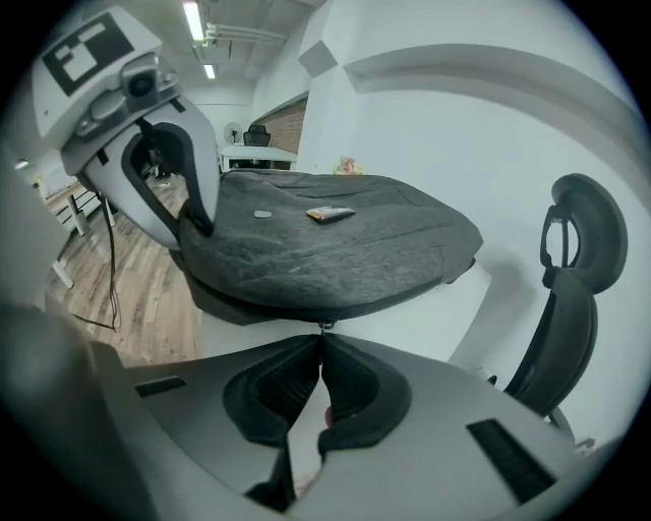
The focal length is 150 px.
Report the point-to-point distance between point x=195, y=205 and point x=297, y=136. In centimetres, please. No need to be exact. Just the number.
206

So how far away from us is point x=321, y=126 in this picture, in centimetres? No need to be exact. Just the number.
84

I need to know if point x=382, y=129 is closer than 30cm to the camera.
No

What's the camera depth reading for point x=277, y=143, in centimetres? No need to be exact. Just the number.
213

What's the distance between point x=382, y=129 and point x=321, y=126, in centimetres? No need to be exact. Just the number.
41

